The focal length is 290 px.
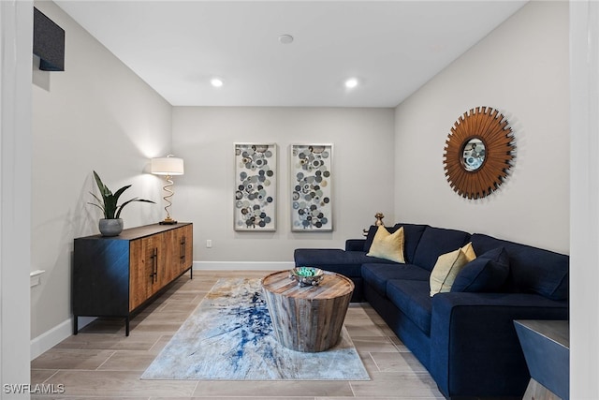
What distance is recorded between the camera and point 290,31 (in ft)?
8.46

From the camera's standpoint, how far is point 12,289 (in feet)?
1.84

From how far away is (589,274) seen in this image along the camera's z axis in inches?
21.5

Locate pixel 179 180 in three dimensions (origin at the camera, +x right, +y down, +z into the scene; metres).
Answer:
(-1.94, -0.32, 4.62)

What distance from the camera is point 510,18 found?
2.35 m

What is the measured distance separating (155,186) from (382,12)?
140 inches

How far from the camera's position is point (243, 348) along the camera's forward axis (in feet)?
7.31

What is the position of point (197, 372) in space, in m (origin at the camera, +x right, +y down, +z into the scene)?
(-0.69, 1.16, 1.94)

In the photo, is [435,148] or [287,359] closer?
[287,359]

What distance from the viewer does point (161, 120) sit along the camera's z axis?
4.26m

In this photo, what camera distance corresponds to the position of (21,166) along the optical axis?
576 millimetres

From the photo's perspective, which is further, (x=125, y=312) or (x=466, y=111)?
(x=466, y=111)

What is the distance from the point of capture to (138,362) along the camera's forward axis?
2076 millimetres

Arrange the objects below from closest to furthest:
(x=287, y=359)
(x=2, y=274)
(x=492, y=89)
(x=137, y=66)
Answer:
(x=2, y=274), (x=287, y=359), (x=492, y=89), (x=137, y=66)

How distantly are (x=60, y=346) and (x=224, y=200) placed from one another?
8.92 feet

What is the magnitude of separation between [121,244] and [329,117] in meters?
3.47

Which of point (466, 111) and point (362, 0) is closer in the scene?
point (362, 0)

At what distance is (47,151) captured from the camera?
2.21 meters

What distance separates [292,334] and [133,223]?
245cm

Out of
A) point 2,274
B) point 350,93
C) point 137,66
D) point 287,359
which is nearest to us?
point 2,274

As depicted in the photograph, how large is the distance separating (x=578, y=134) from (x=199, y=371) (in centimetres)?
226

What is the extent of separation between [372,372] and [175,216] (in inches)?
148

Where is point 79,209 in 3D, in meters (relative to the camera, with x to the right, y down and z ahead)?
(-1.95, 0.08, 2.54)
